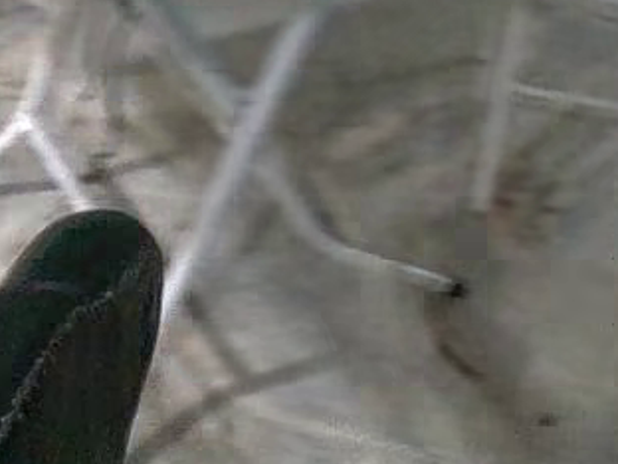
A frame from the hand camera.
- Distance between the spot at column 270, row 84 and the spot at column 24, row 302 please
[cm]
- approx 67.6 cm
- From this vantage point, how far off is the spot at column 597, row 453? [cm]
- 93.9 cm.
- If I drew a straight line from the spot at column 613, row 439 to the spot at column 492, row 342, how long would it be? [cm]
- About 19.0 cm.
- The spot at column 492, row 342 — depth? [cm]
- It's 104.3 cm away.
